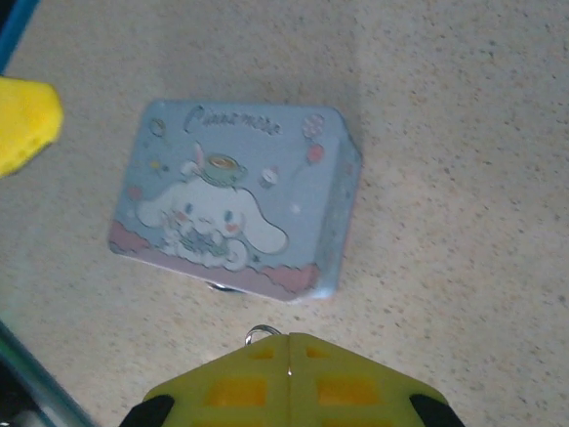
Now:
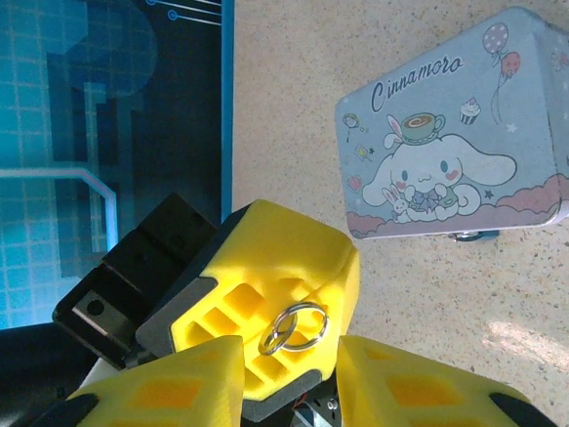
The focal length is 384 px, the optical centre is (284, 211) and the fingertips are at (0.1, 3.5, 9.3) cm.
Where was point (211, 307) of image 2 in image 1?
out of view
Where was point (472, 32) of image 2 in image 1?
[297, 110]
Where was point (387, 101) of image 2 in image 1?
[201, 128]
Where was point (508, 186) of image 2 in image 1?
[274, 258]
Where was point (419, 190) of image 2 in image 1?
[196, 228]
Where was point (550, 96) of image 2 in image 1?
[332, 195]
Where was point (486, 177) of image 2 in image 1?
[259, 242]
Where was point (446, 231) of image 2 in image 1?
[206, 278]
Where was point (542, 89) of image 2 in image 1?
[329, 187]
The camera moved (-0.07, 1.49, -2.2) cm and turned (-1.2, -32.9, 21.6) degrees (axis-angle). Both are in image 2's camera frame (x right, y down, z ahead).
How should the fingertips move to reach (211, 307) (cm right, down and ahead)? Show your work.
In image 1: out of view, so can't triangulate
Depth by eye ≈ 11.2 cm
Right of the camera = (x − centre x) × depth / focal length = (211 − 284) × 11.2 / 384 = -2.1 cm
Down from the camera = (y − centre y) × depth / focal length = (307 − 211) × 11.2 / 384 = 2.8 cm
From the fingertips = (right, down, depth) − fingertips = (-2.1, 2.8, 11.2) − (0.1, 3.5, 9.3) = (-2.2, -0.7, 1.9) cm
If I closed now, would that point be between the fingertips? no
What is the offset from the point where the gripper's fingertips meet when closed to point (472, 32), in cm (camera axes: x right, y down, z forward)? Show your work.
In image 1: (297, 110)
Lens distortion: small, but the parallax is too slight for a reliable depth
Depth by eye ≈ 23.9 cm
Right of the camera ≈ 11.9 cm
Down from the camera ≈ -11.3 cm
From the fingertips = (right, down, depth) − fingertips = (11.9, -11.3, 23.9) − (0.1, 3.5, 9.3) = (11.8, -14.8, 14.6) cm
If I closed now, would that point be between the fingertips? no
